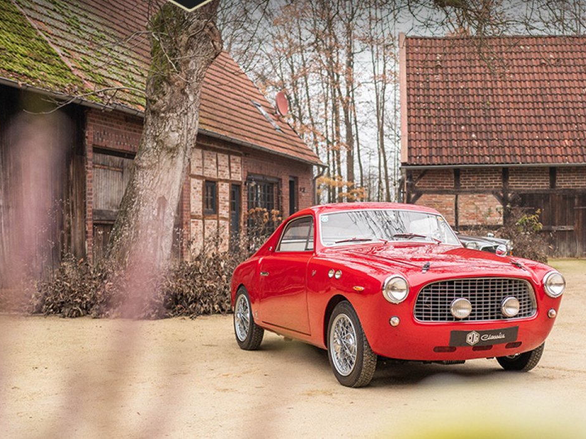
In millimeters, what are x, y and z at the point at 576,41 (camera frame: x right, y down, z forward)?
(8448, -5336, 24742)

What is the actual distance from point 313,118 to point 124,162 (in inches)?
842

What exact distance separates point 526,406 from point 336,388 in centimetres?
515

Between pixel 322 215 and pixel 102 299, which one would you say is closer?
pixel 322 215

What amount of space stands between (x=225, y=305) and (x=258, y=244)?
6.20ft

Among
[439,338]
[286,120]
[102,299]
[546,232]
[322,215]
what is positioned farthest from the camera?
[286,120]

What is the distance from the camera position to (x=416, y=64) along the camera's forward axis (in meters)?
23.9

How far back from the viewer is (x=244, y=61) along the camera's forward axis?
22177 millimetres

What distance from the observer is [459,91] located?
2322 cm

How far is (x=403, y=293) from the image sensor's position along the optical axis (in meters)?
5.75

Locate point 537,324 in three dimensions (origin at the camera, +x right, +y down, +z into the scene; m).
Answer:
(1.77, 0.77, 6.04)

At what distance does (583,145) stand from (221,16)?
12.6m

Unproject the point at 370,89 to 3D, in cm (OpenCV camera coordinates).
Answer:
(345, -575, 3786)

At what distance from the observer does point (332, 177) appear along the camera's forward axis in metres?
35.4

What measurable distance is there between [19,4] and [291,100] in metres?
22.4

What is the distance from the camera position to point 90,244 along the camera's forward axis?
14.9m

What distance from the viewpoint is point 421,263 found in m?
6.13

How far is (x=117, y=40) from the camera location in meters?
16.5

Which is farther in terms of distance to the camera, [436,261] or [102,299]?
[102,299]

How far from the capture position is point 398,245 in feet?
23.4

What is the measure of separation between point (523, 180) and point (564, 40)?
5.19 m

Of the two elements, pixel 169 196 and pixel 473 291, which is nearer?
pixel 473 291

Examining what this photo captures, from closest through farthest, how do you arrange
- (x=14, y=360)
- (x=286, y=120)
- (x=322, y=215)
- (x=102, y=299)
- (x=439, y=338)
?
(x=14, y=360) < (x=439, y=338) < (x=322, y=215) < (x=102, y=299) < (x=286, y=120)
